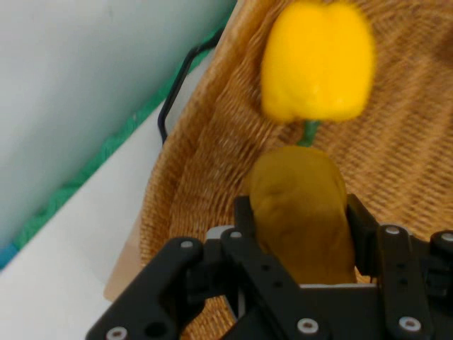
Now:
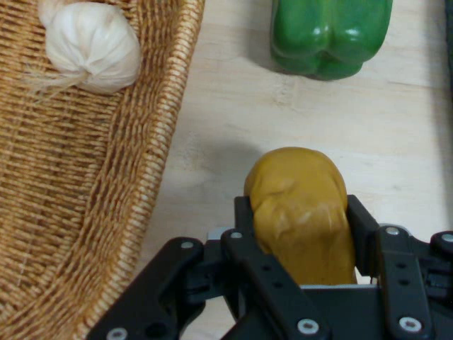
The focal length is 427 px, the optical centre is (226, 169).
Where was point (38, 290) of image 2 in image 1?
out of view
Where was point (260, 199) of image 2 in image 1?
moved
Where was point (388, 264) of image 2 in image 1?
on the gripper
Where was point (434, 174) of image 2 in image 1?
out of view
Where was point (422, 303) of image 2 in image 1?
on the gripper
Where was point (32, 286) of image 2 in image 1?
out of view
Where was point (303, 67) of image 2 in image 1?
out of view
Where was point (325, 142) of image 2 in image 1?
out of view
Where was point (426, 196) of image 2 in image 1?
out of view
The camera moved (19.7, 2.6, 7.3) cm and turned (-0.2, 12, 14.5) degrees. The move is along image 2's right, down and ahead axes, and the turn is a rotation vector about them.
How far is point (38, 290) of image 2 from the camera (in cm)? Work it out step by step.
Match in image 1: out of view, so can't triangulate
Depth by eye ~ 23.5 cm
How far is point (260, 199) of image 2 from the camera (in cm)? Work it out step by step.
Match in image 1: it moved, so can't triangulate
Depth by eye ~ 17.6 cm
